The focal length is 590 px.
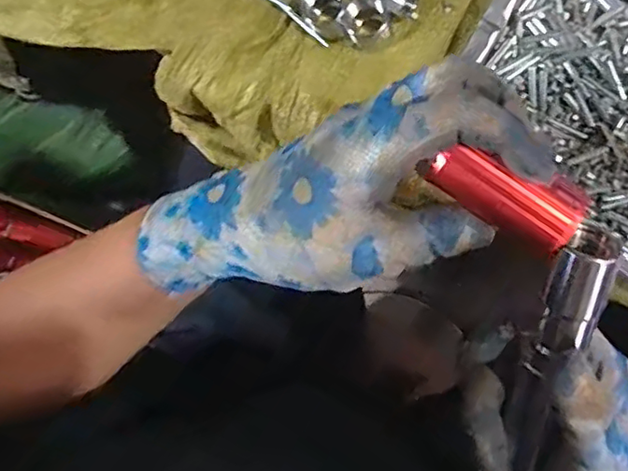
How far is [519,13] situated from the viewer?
35.3cm

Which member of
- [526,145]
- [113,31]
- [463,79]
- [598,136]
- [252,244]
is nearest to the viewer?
[526,145]

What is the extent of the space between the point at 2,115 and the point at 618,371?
0.80 meters

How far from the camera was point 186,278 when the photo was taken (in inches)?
11.15

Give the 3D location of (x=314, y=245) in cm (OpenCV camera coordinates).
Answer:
(0.2, 0.3, 23.9)

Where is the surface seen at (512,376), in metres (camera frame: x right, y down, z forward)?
(0.091, 0.064, 0.267)

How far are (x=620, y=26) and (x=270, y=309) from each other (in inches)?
14.30

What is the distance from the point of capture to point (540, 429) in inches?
10.70

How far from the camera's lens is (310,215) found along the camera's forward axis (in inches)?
9.25

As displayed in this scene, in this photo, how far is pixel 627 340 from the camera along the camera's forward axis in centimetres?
66.3

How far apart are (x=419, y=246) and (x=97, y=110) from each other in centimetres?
76.0

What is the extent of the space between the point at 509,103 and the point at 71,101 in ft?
2.50

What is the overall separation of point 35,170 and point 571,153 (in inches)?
30.09

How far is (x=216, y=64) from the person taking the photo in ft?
1.32

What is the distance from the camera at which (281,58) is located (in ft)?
1.32

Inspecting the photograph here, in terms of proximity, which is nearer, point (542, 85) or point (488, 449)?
point (488, 449)

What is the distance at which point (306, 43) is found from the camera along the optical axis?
398 millimetres

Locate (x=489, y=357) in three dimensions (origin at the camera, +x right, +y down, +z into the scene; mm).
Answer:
(81, 55, 268)

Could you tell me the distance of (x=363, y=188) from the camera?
0.755 ft

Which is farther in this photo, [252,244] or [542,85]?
[542,85]

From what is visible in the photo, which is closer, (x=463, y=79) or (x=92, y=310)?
(x=463, y=79)

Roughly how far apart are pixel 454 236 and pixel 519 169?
0.145 feet

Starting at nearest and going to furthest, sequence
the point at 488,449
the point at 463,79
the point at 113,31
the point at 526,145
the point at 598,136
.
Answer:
the point at 526,145 → the point at 463,79 → the point at 488,449 → the point at 598,136 → the point at 113,31
